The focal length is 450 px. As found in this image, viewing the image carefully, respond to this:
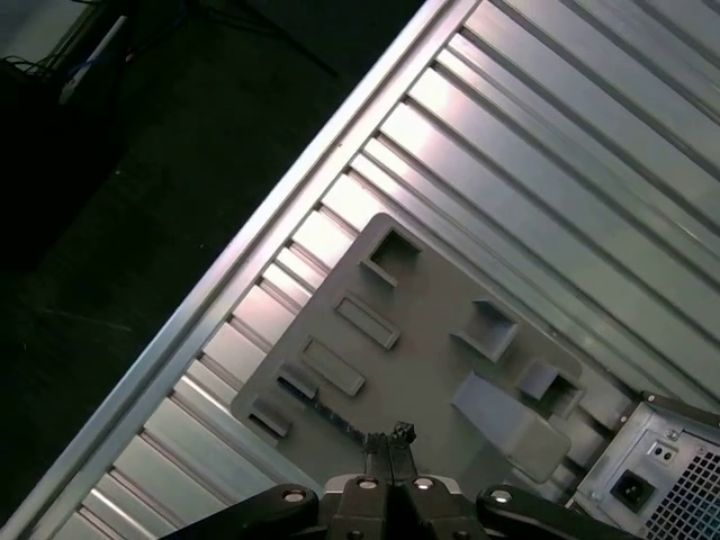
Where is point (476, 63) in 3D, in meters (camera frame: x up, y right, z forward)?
(0.185, 0.103, 0.385)

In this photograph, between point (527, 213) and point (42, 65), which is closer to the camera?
point (527, 213)

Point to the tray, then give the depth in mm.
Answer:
(423, 309), 368 mm

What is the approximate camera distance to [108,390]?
1161mm

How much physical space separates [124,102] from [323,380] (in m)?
1.185

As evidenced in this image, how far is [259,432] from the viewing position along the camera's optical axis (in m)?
0.340

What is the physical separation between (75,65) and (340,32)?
2.156 ft

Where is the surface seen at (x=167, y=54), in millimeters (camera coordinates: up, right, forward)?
(610, -527, 1216)

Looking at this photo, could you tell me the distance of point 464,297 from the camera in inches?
14.54

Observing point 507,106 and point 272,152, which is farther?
point 272,152

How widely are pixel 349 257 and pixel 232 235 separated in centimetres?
88.3

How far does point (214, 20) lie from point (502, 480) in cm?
124.1

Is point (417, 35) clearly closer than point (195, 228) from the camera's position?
Yes

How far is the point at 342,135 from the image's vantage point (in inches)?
15.02

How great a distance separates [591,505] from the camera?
1.130 feet

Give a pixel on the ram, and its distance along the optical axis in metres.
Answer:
(333,414), 0.358 metres

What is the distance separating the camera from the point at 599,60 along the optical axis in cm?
38.4

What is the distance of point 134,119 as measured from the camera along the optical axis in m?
1.207

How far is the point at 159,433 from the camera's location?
0.367 meters
